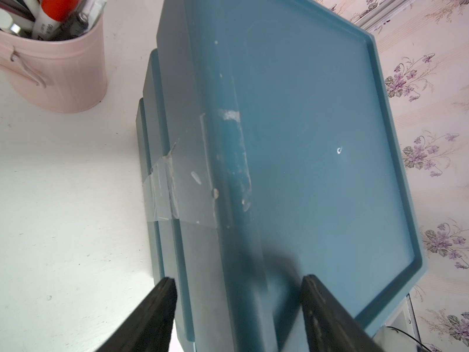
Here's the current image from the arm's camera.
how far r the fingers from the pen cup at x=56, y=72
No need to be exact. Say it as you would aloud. nine inches
